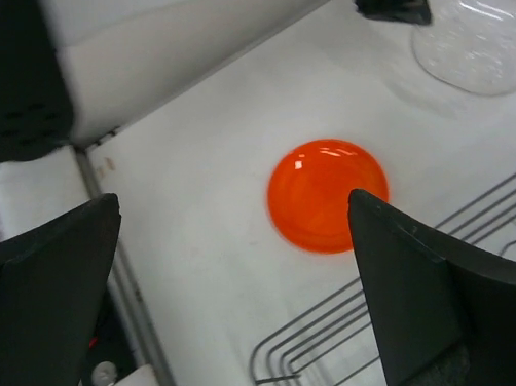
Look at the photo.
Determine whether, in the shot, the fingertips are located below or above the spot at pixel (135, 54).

below

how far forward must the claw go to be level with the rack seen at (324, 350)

around 3.2 cm

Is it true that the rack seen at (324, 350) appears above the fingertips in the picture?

no

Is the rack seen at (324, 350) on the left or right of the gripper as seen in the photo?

right

